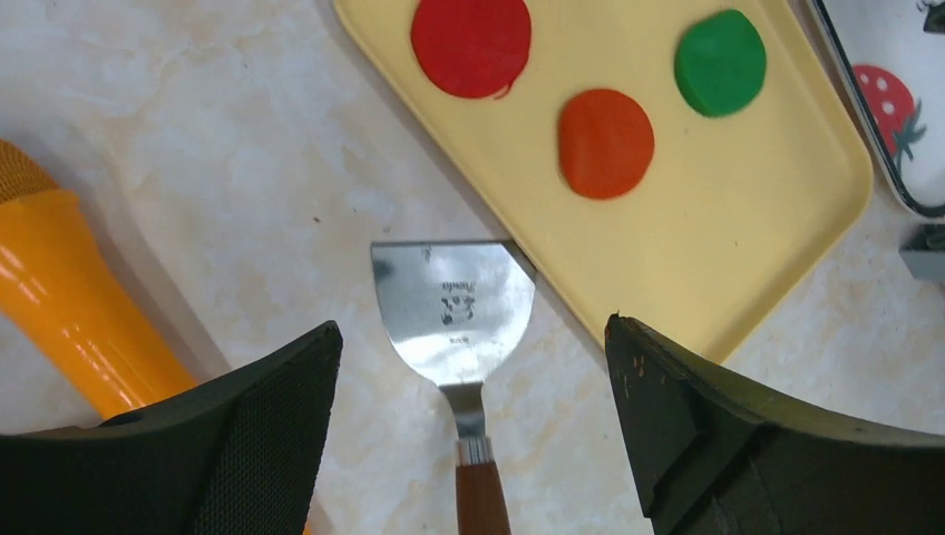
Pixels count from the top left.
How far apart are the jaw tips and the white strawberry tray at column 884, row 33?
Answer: 36.6 centimeters
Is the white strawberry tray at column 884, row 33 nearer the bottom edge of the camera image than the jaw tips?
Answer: no
